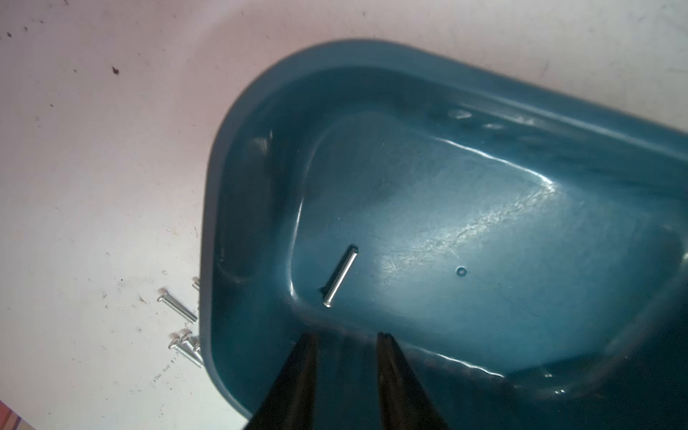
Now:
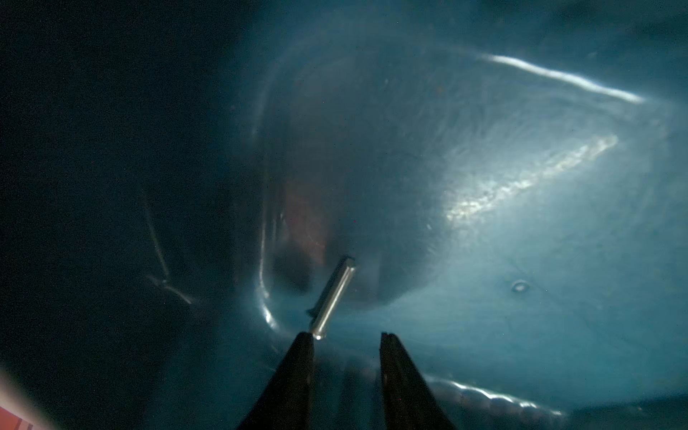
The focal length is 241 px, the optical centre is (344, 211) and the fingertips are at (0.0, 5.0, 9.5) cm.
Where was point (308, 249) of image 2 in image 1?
[325, 239]
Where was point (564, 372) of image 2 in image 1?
[496, 339]
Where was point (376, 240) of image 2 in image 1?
[371, 236]
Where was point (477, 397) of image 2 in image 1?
[439, 360]
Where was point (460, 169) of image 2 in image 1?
[423, 194]
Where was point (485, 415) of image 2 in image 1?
[445, 372]
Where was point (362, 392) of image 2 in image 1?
[356, 352]
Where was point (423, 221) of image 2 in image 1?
[401, 225]
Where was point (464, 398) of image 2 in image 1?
[430, 360]
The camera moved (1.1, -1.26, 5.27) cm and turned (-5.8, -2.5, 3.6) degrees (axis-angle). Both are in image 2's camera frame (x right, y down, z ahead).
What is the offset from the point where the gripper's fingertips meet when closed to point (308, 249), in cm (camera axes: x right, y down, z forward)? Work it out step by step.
Same point in image 1: (325, 239)
Lens distortion: small
Without the rotation = (325, 239) rotated by (5.8, 2.5, -3.6) degrees = (337, 215)
Parallax in y = 215 - 249 = -34 px
Pixels from centre = 215 - 211 = 4 px
Depth = (focal length · move down - pixels from centre · move ahead) / parallax = (241 · (-1.26) - 4 · 5.27) / (-34) = (-303.66 - 21.08) / (-34) = -324.74 / (-34) = 9.6 cm
Right of the camera = (x - centre x) · depth / focal length = (308 - 344) · 9.6 / 241 = -1.4 cm
Down from the camera = (y - centre y) · depth / focal length = (249 - 211) · 9.6 / 241 = 1.5 cm
Offset = (right, down, depth) - fingertips = (-1.4, 1.5, 9.6) - (0.0, 5.0, 9.5) = (-1.4, -3.5, 0.1) cm
Between the fingers? no
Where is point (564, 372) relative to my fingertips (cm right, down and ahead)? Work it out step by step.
Same point in image 1: (496, 339)
Lens distortion: small
Without the rotation = (496, 339) rotated by (5.8, 2.5, -3.6) degrees = (511, 303)
Parallax in y = 303 - 372 = -69 px
Pixels from centre = 303 - 211 = 92 px
Depth = (focal length · move down - pixels from centre · move ahead) / parallax = (241 · (-1.26) - 92 · 5.27) / (-69) = (-303.66 - 484.84) / (-69) = -788.5 / (-69) = 11.4 cm
Right of the camera ≈ 10.5 cm
Down from the camera ≈ 7.2 cm
Offset = (right, down, depth) - fingertips = (10.5, 7.2, 11.4) - (0.0, 5.0, 9.5) = (10.5, 2.2, 1.9) cm
Between the fingers? no
